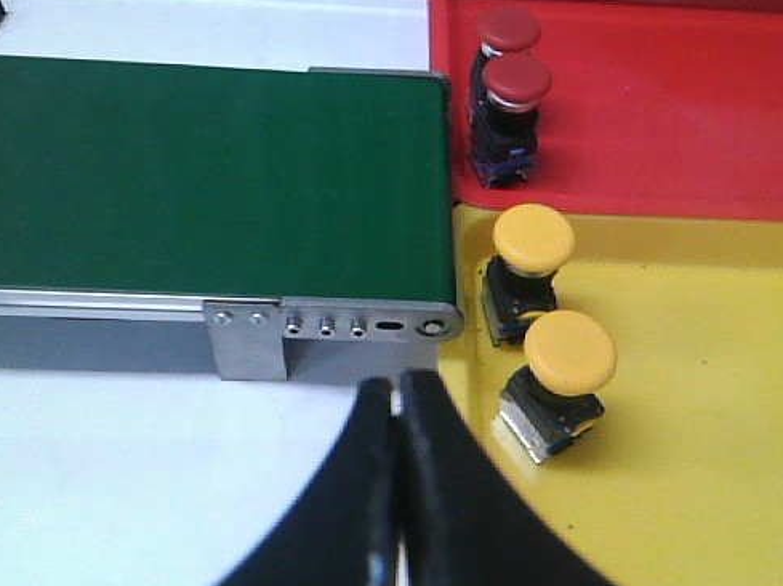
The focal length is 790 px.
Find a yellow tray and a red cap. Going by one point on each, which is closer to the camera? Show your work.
Yellow tray: pixel (737, 489), depth: about 36.4 cm
Red cap: pixel (508, 31), depth: about 44.6 cm
Comparison: 36.4 < 44.6
Closer: yellow tray
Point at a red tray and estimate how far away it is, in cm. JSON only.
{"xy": [729, 88], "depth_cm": 53.8}
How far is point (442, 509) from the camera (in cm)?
7.8
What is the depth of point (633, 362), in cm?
40.2
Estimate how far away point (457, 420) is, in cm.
9.7
